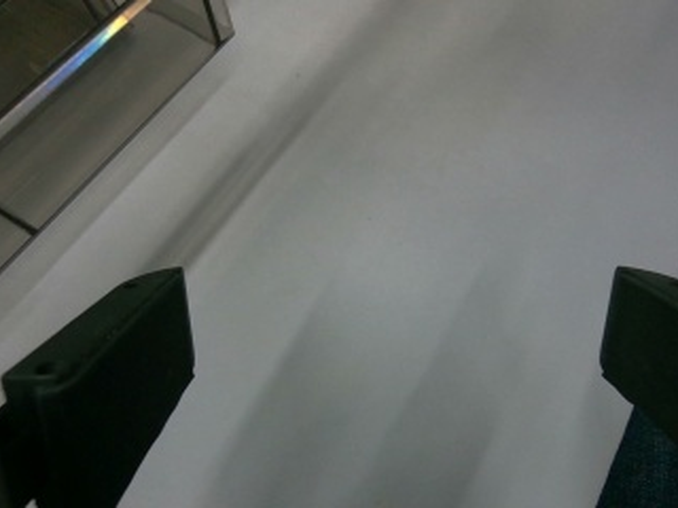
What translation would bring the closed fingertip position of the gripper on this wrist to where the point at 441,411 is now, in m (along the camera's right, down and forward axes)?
(0.013, 0.035, 0.009)

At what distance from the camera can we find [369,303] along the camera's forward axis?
0.445 feet

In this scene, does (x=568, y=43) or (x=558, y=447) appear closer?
(x=558, y=447)

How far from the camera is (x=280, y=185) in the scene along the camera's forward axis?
0.155m

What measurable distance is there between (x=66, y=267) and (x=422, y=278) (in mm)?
111

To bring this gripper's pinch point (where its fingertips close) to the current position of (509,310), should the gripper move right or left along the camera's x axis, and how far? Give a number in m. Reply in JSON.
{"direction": "right", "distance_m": 0.035}

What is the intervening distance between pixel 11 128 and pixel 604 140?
169 mm

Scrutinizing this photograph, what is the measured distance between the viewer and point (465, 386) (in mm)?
124

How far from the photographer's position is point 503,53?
17.3cm

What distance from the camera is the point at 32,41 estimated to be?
0.159 meters

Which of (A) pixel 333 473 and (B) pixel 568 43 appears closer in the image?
(A) pixel 333 473

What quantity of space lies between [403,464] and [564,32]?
0.555 feet

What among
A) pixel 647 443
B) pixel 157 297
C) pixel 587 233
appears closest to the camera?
pixel 157 297

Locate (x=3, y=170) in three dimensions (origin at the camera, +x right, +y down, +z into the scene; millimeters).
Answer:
(-74, -18, 104)

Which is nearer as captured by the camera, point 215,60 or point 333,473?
point 333,473

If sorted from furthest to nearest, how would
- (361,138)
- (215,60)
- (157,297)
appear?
(215,60)
(361,138)
(157,297)

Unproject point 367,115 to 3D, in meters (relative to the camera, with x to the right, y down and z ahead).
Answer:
(0.011, -0.050, 0.165)

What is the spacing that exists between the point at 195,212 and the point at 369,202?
57 millimetres

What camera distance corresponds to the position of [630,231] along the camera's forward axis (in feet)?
0.455

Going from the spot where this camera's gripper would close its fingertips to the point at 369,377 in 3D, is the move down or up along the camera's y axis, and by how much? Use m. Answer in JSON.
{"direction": "down", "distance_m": 0.027}

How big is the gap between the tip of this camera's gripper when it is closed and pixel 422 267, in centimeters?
2.8

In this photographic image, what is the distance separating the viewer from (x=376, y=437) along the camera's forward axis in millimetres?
120

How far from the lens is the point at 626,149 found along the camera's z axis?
0.151 meters

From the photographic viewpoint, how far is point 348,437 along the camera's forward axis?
121mm

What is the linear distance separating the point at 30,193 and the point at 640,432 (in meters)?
0.165

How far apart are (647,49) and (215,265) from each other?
0.178m

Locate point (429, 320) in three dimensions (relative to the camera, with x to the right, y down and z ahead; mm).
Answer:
(26, 19, 132)
